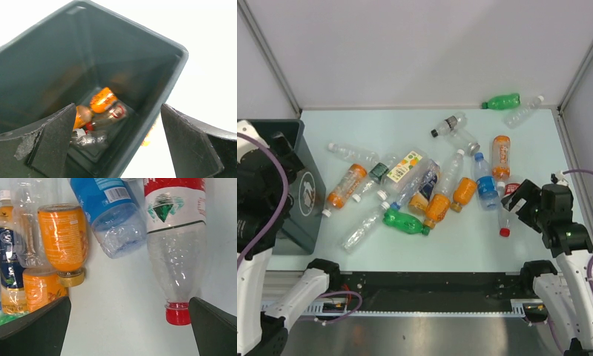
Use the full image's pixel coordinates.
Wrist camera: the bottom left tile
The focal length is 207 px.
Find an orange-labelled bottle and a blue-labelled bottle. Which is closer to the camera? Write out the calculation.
Orange-labelled bottle: pixel (63, 238), depth ≈ 27.0 cm
Blue-labelled bottle: pixel (102, 190), depth ≈ 22.8 cm
Depths: 22.8 < 27.0
Answer: blue-labelled bottle
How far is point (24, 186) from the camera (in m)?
0.308
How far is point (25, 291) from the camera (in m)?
0.329
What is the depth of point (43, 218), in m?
0.261
